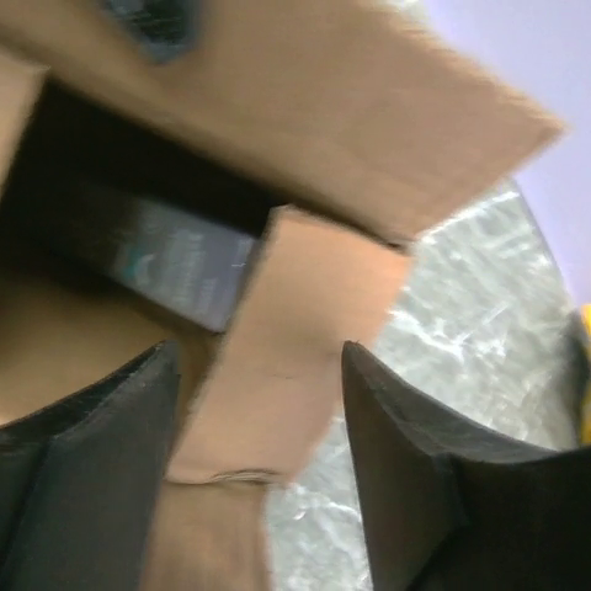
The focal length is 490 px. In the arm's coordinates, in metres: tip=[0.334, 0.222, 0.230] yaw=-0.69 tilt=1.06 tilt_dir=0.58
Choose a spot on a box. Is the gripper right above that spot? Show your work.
Box: at (330, 104)
Where the gripper would land: (257, 353)
Error right in the image: about -0.003 m
Error up in the image: about 0.057 m
Image right, in the arm's axes = (cos(yaw), sin(yaw)) = (cos(-0.69), sin(-0.69)) = (0.771, -0.637)
Image up, in the arm's axes = (-sin(yaw), cos(yaw)) = (0.637, 0.771)
Move = error right * image right + error up * image up = -0.003 * (0.771, -0.637) + 0.057 * (0.637, 0.771) = (0.034, 0.046) m
Target = tip + move = (0.334, 0.222) + (0.034, 0.046) = (0.368, 0.268) m
Length of the move = sqrt(0.034^2 + 0.046^2) = 0.057 m
Lined up (within 0.02 m)? 0.057 >= 0.02, so no
